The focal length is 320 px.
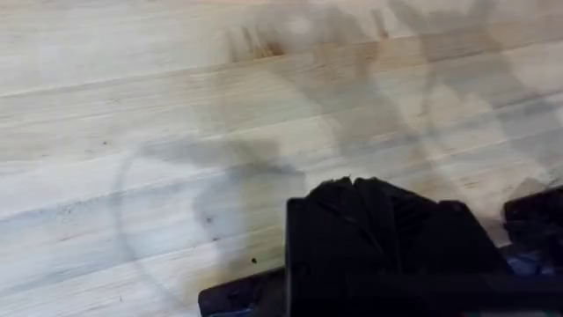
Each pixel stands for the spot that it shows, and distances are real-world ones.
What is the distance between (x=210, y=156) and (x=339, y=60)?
0.229 metres

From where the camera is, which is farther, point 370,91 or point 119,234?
point 370,91

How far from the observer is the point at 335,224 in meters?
0.152

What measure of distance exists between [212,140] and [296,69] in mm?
153

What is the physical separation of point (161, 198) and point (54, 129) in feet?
0.492

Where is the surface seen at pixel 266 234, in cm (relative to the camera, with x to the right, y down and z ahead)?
(-1.8, 10.1, 44.3)

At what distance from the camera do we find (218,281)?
430 mm

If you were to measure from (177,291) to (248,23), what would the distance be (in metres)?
0.368

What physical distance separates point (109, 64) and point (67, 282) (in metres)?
0.272

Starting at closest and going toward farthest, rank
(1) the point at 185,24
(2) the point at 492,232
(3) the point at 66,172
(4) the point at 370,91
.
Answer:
(3) the point at 66,172 → (1) the point at 185,24 → (4) the point at 370,91 → (2) the point at 492,232

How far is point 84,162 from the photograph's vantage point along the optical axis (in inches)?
15.48

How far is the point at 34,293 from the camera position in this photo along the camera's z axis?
0.383 metres

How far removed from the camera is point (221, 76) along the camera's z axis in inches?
16.83

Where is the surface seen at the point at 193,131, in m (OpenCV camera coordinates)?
(-0.113, -0.040, 0.420)

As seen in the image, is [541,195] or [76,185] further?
[541,195]

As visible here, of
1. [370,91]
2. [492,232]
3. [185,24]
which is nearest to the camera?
[185,24]

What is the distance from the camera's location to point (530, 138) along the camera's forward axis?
536 mm

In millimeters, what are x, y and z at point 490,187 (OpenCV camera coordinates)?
(343, 42, 520)

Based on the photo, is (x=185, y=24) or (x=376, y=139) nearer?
(x=185, y=24)

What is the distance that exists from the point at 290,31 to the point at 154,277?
1.235 feet

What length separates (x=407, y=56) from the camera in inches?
19.16

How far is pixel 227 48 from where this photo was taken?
42.8 cm

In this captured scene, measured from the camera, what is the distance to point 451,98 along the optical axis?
50.3cm
